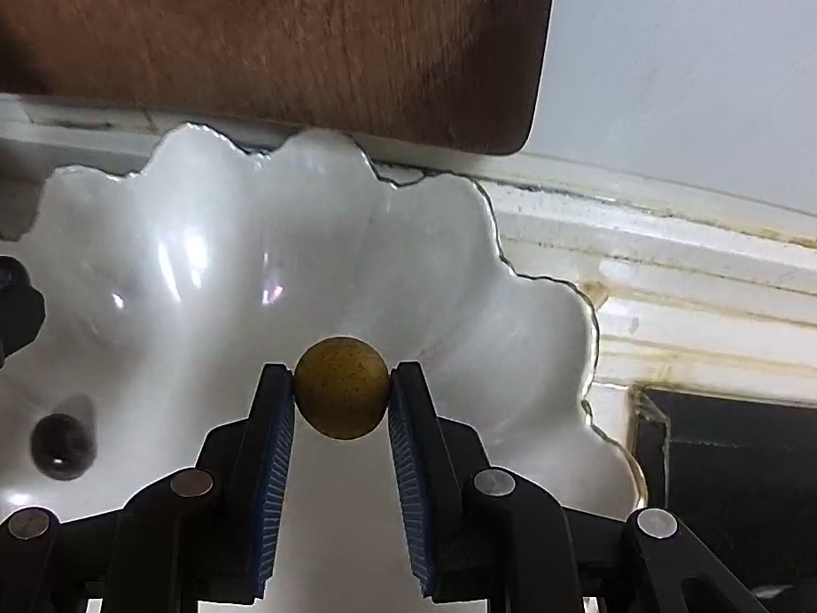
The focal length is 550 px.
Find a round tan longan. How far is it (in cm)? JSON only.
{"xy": [342, 387], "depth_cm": 11.1}
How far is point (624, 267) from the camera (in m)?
0.225
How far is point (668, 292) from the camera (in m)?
0.226
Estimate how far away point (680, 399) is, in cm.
19.7
